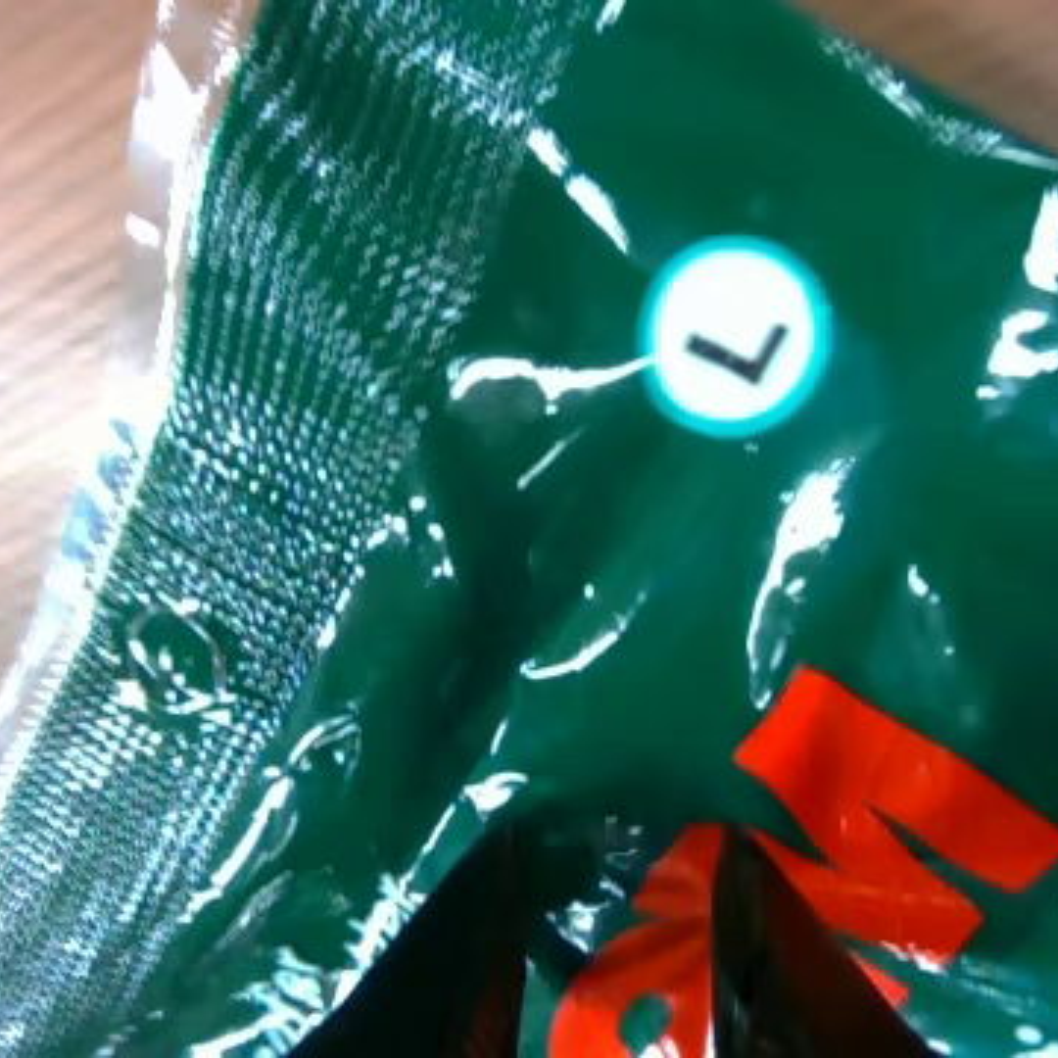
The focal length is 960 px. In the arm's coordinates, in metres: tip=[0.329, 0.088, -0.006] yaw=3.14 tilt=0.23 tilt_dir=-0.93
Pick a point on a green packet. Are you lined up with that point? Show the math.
Green packet: at (721, 474)
Where the gripper would land: (622, 847)
Offset right in the image ≈ 0.009 m
Offset up in the image ≈ 0.039 m
Image right, in the arm's axes = (cos(yaw), sin(yaw)) = (cos(3.14), sin(3.14)) = (-1.000, 0.002)
Image up, in the arm's axes = (-sin(yaw), cos(yaw)) = (-0.002, -1.000)
Move = offset right * image right + offset up * image up = 0.009 * (-1.000, 0.002) + 0.039 * (-0.002, -1.000) = (-0.009, -0.039) m
Goal = tip + move = (0.329, 0.088) + (-0.009, -0.039) = (0.320, 0.049) m
Distance to move = sqrt((-0.009)^2 + (-0.039)^2) = 0.040 m
Lined up (within 0.02 m)? 0.040 >= 0.02, so no
